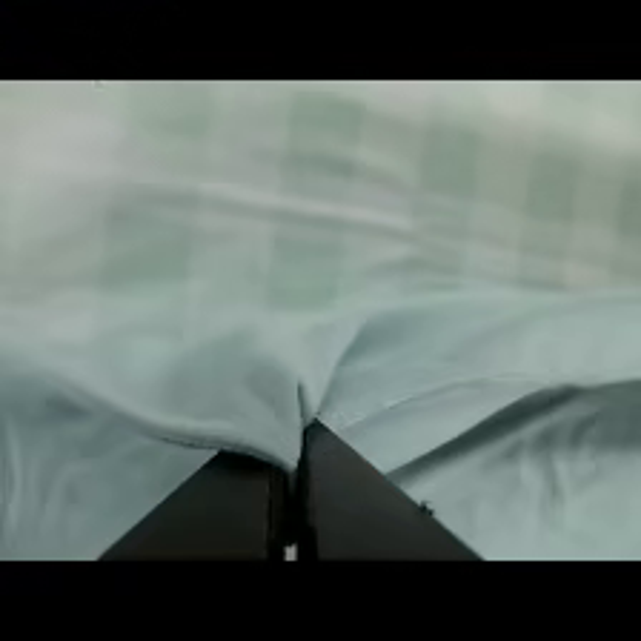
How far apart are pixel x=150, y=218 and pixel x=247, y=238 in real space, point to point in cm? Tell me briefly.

Between pixel x=150, y=218 and pixel x=247, y=238, the distance is 4.8 cm.

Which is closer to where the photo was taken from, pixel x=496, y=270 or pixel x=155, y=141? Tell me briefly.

Between pixel x=496, y=270 and pixel x=155, y=141, the lens is nearest to pixel x=155, y=141.

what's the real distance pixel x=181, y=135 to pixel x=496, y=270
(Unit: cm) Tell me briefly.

Pixel x=181, y=135 and pixel x=496, y=270 are 19.3 cm apart.

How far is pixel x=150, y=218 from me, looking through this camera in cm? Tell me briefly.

Pixel x=150, y=218 has a depth from the camera of 30.2 cm.

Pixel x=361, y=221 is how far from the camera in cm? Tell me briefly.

Looking through the camera, pixel x=361, y=221 is about 35.0 cm away.

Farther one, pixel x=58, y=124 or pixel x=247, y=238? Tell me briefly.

Between pixel x=58, y=124 and pixel x=247, y=238, the greater distance from the camera belongs to pixel x=247, y=238.

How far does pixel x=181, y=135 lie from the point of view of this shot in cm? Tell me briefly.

Pixel x=181, y=135 is at a depth of 30.5 cm.

